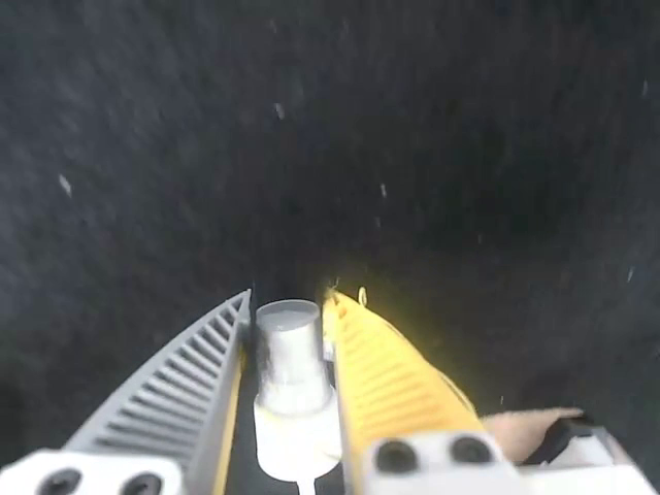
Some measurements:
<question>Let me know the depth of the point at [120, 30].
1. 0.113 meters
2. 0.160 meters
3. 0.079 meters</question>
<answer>1</answer>
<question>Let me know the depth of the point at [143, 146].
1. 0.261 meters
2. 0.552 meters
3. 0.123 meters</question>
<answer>3</answer>
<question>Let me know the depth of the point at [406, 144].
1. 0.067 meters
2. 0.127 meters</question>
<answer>2</answer>
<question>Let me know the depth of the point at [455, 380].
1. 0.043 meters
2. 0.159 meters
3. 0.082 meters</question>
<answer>2</answer>
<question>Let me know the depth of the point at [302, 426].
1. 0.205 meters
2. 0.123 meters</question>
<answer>2</answer>
